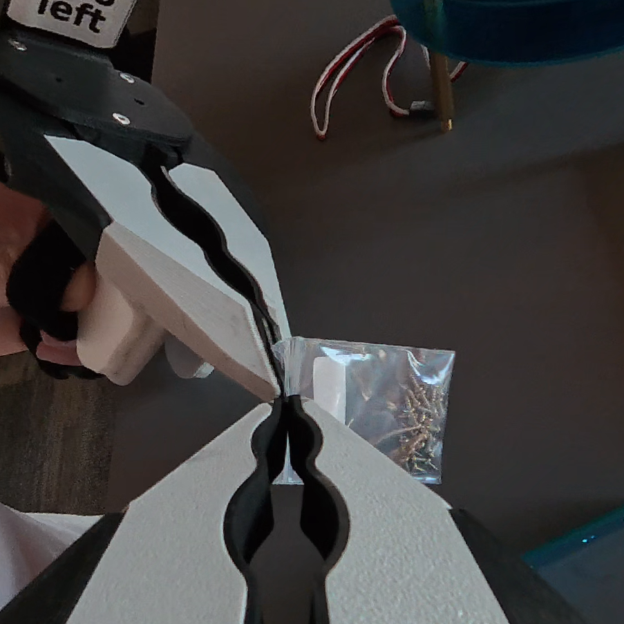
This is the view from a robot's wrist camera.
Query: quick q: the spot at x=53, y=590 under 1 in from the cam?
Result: Nope.
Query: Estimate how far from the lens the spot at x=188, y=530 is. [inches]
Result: 3.3 in.
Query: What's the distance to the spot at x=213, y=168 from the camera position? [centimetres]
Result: 22.5 cm.
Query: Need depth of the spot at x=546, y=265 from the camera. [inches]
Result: 7.9 in.
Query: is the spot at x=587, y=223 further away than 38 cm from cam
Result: Nope.
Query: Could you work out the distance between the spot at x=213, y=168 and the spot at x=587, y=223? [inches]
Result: 5.2 in.
